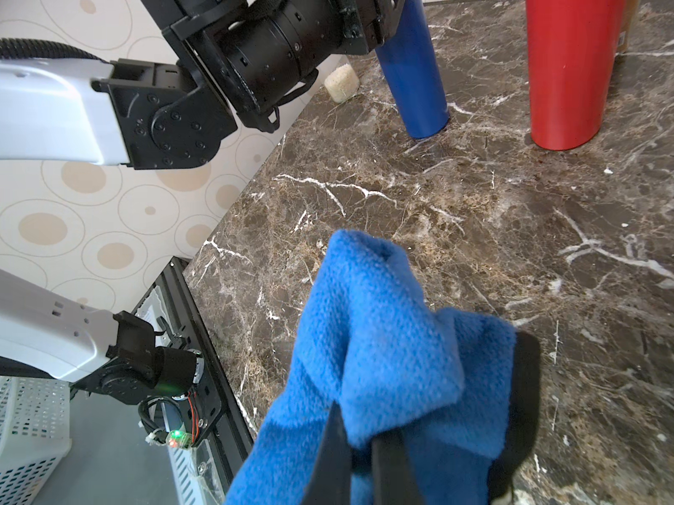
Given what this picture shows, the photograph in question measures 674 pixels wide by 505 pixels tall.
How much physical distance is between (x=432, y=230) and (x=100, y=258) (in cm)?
65.9

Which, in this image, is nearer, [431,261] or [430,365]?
[430,365]

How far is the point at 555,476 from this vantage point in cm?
20.0

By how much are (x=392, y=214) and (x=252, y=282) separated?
0.866ft

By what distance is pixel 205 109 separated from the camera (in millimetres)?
228

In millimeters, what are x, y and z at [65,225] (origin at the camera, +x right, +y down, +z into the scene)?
(-494, -46, 568)

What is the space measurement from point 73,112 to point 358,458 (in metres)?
0.27

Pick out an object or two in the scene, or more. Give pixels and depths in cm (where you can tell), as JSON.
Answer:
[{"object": "thermos", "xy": [416, 79], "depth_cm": 33.4}, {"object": "bunched blue cloth", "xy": [379, 323]}]

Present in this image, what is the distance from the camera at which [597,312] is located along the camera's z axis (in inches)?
8.65

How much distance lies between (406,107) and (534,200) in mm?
193

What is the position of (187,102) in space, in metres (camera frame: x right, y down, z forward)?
(-0.110, -0.105, 0.221)

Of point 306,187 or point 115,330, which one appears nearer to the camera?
point 115,330

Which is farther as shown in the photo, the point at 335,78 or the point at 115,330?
the point at 335,78

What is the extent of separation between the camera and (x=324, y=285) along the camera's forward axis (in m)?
0.09

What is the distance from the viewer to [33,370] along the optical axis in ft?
1.08

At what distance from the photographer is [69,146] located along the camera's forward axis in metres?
0.22

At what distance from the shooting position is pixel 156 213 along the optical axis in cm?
64.1

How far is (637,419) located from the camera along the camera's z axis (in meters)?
0.18
